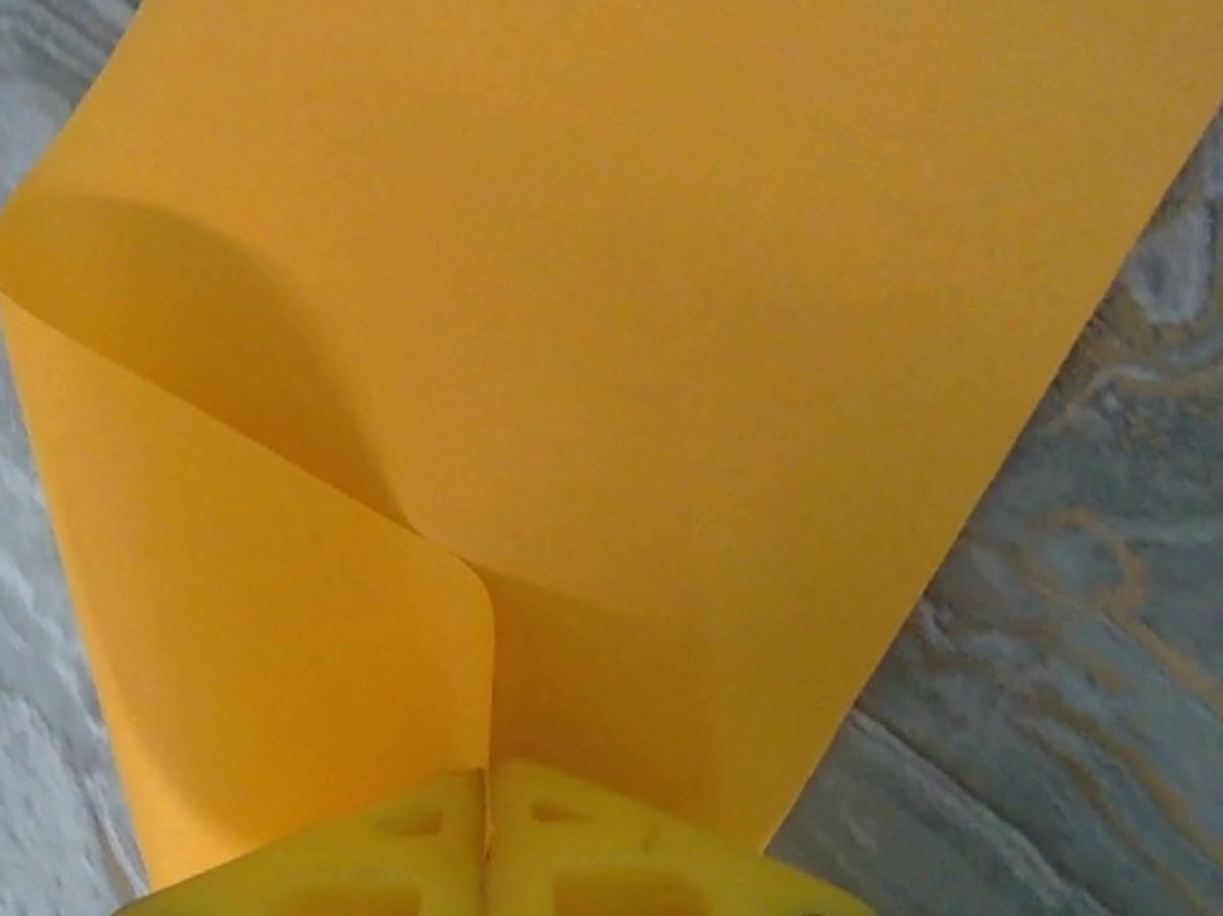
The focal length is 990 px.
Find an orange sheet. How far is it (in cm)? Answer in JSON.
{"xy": [611, 220], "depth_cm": 8.9}
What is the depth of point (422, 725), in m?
0.096
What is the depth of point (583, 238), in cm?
9.0
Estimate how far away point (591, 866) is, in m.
0.071
